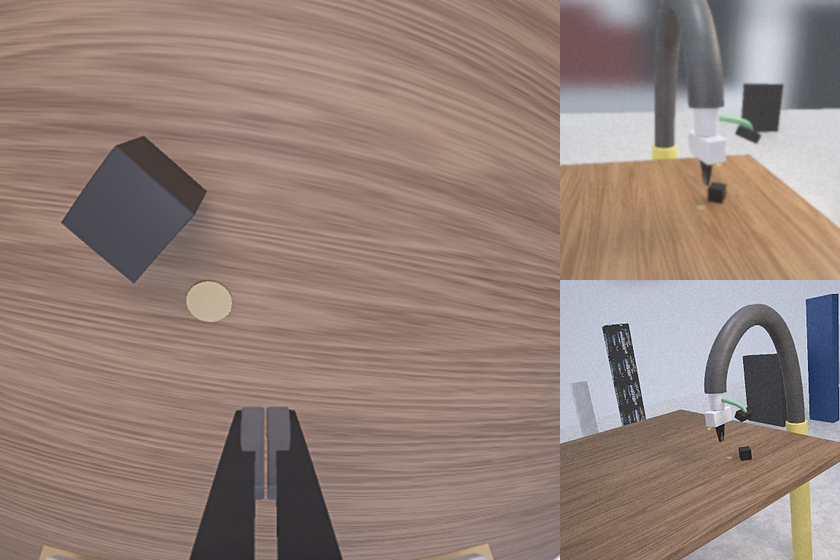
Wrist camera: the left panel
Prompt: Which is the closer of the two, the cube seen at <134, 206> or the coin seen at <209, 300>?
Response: The cube, by the look of it.

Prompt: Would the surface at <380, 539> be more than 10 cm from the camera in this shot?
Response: Yes

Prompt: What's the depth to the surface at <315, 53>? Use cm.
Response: That's 13.3 cm.

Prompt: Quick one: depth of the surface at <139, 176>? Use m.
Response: Close to 0.116 m.

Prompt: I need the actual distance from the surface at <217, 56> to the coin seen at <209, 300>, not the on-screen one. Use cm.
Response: Approximately 10.9 cm.

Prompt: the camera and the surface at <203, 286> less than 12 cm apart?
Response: No

